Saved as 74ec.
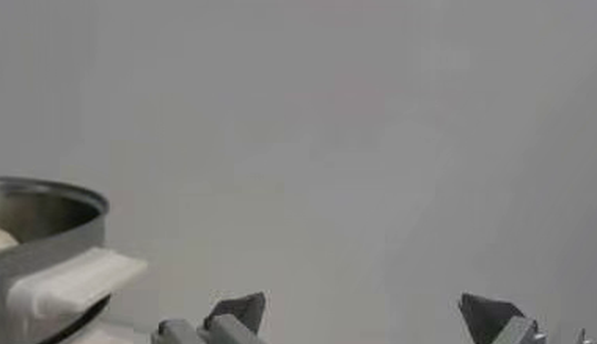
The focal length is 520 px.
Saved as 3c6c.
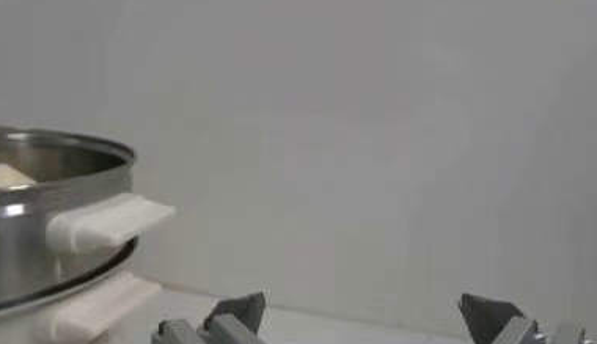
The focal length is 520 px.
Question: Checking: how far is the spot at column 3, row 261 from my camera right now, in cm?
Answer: 31.2 cm

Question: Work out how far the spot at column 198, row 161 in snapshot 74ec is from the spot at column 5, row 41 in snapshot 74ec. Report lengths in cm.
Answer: 30.4 cm

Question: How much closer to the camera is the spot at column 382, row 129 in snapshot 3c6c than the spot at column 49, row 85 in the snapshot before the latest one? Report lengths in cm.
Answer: 9.4 cm

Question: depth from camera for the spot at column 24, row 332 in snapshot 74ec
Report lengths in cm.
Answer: 33.1 cm

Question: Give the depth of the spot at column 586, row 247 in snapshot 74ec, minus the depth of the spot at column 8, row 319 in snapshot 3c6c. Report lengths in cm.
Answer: 21.5 cm

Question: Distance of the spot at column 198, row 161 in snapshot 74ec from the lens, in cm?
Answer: 65.0 cm

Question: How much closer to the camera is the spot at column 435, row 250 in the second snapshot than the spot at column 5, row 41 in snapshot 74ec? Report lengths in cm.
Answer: 9.9 cm

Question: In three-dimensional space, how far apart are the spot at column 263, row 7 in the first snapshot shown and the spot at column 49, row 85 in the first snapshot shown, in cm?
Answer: 30.4 cm

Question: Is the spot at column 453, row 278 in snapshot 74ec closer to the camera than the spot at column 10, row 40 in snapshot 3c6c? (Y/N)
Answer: Y

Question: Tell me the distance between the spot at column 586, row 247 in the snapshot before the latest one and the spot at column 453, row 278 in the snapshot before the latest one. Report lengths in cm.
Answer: 14.9 cm

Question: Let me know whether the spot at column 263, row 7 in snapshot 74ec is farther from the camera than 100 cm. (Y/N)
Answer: N

